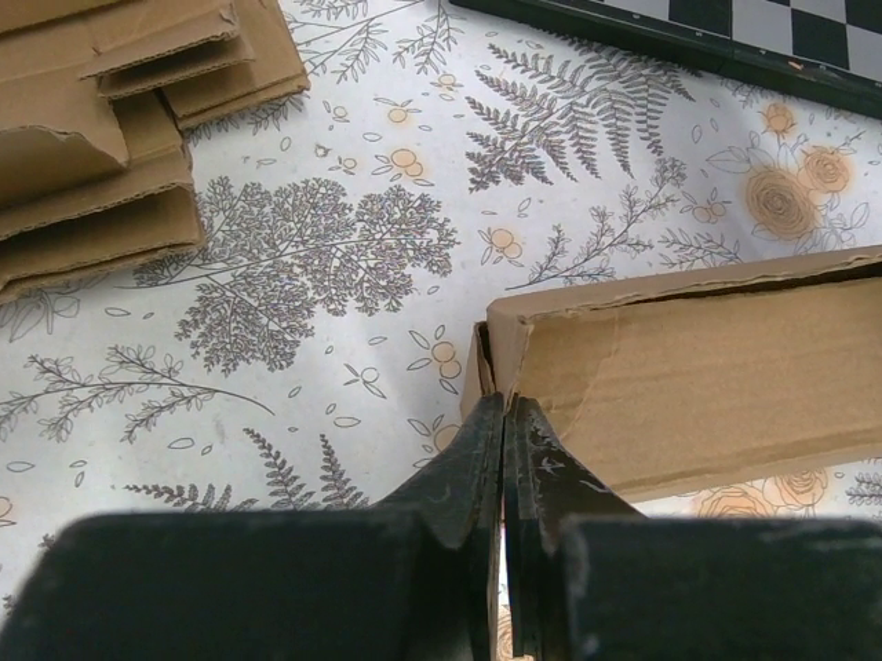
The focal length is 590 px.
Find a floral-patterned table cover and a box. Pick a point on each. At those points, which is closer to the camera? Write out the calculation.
Floral-patterned table cover: at (499, 159), depth ≈ 28.6 cm
Box: at (726, 375), depth ≈ 16.5 cm
Depths: 16.5 < 28.6
Closer: box
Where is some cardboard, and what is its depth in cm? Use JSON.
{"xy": [268, 79], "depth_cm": 24.6}
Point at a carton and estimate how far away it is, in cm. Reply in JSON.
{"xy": [106, 226], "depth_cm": 20.5}
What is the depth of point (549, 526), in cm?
7.0
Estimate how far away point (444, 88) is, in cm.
29.3
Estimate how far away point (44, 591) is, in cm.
3.1
